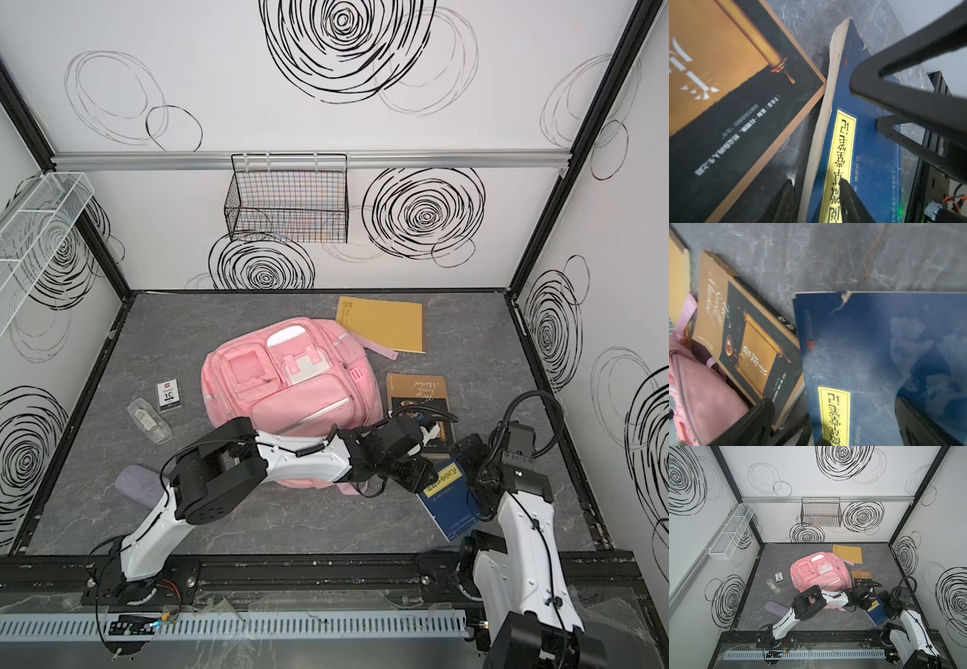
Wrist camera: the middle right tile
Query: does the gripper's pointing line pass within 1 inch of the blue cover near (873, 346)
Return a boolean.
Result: False
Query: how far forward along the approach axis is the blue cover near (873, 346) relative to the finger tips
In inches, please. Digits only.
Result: 0.5
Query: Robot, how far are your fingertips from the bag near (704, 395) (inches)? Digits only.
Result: 9.0
